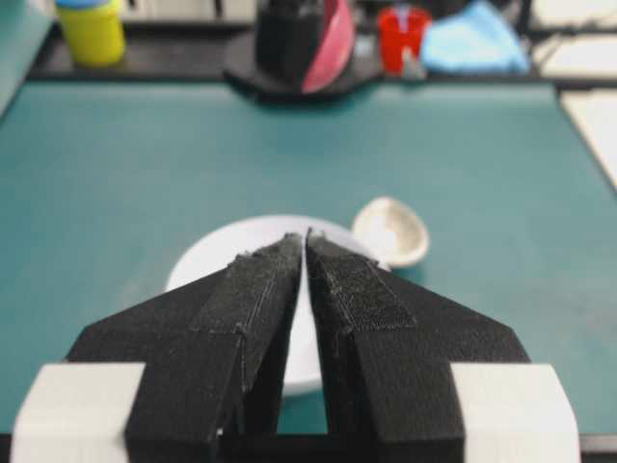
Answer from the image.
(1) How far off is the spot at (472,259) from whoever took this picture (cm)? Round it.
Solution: 28 centimetres
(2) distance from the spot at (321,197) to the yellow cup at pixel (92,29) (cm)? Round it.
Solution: 20 centimetres
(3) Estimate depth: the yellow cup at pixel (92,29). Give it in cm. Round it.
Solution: 40 centimetres
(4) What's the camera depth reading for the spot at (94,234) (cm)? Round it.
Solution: 29 centimetres
